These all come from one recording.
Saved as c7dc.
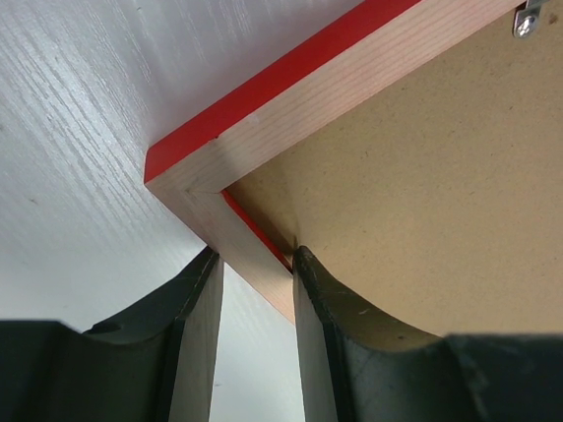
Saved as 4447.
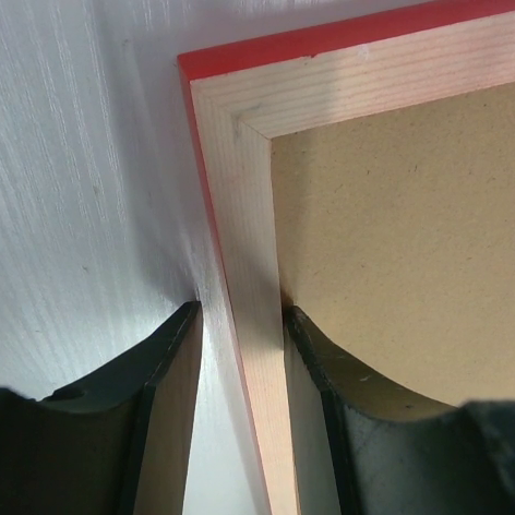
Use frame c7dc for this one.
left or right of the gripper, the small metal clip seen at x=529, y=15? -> right
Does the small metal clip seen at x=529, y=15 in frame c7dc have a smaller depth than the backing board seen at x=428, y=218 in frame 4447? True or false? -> true
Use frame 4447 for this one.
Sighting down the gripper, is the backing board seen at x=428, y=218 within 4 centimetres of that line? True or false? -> false
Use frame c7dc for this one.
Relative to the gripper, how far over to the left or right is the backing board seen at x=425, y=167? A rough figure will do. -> right by 6 centimetres
